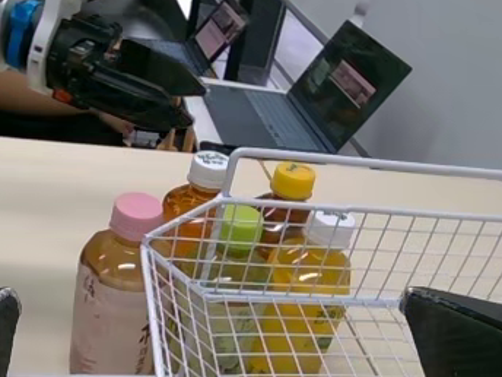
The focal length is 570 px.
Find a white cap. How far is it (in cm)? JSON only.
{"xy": [209, 165], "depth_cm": 37.9}
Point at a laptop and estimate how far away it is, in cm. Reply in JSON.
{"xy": [355, 73], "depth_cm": 108.6}
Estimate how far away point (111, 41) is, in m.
0.388
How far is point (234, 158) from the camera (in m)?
0.241
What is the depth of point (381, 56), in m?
1.043
